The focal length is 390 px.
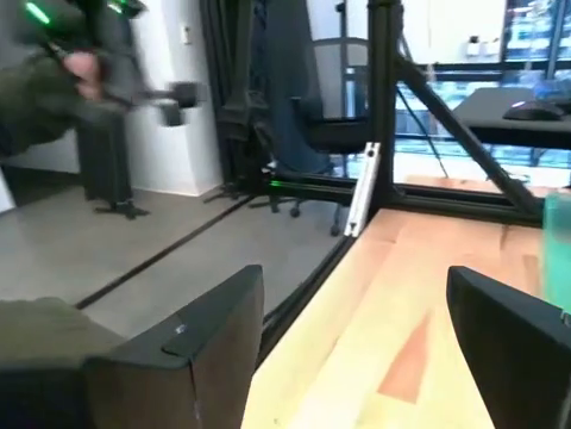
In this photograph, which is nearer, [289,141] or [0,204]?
[289,141]

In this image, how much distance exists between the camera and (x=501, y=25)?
2.61 meters

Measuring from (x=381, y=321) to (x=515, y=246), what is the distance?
237mm

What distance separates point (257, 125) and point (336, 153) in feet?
6.21

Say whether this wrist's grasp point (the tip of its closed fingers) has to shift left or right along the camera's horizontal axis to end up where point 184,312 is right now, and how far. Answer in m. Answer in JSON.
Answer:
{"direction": "left", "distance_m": 0.042}

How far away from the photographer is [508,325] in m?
0.07

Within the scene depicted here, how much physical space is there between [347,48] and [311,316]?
234.9 centimetres

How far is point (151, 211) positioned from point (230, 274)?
1.21 m

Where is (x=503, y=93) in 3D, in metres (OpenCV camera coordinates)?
(0.674, -0.374, 1.124)

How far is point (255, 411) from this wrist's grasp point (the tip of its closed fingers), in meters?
0.24

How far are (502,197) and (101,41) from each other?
1.807 ft

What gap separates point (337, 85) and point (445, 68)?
1.00 meters

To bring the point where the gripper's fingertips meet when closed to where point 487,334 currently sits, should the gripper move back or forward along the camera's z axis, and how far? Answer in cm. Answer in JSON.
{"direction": "back", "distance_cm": 2.5}

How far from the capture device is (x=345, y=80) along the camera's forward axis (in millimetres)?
2484

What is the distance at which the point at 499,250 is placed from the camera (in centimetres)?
46.7

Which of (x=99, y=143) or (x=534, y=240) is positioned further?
(x=99, y=143)

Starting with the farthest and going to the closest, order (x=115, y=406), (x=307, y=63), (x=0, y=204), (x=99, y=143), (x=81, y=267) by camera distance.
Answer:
(x=0, y=204) > (x=99, y=143) > (x=307, y=63) > (x=81, y=267) > (x=115, y=406)

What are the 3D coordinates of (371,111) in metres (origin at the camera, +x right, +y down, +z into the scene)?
(0.129, -0.153, 0.566)

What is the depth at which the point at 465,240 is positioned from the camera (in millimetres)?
500

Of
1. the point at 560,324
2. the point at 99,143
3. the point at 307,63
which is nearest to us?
the point at 560,324

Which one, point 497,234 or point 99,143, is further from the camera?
point 99,143

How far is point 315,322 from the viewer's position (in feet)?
1.26

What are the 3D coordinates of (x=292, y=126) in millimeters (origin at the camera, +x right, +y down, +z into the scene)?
(50, -573, 2546)

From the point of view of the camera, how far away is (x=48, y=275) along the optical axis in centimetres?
226.1

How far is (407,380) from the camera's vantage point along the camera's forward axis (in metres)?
0.31

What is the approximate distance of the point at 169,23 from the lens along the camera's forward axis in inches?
105.35

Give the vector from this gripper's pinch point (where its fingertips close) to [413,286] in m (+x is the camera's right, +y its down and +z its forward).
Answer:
(0.120, 0.062, 0.312)
